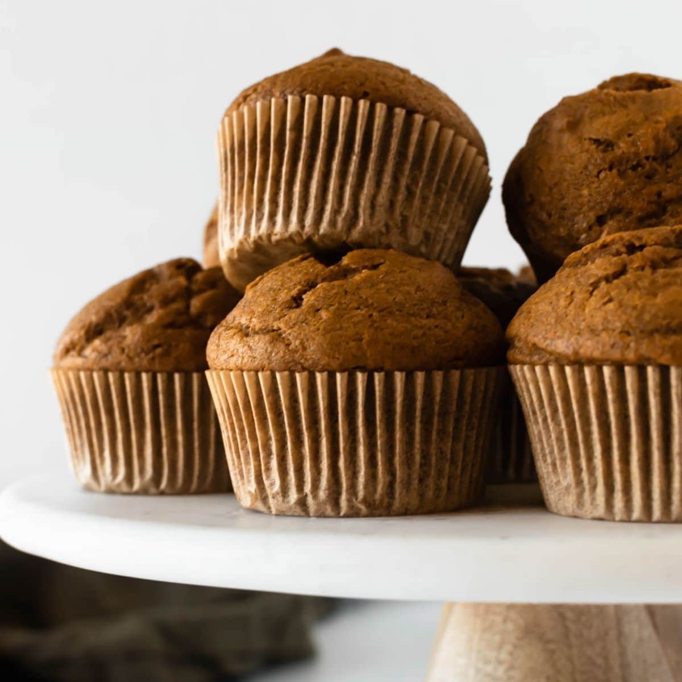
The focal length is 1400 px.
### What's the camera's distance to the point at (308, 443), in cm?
32.8 centimeters

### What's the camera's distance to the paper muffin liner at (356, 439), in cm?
32.7 centimeters

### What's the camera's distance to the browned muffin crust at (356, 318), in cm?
32.2 centimeters

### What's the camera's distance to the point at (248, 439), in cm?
33.7 centimeters

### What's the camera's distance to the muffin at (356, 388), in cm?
32.1 centimeters

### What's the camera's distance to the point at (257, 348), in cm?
32.8 centimeters

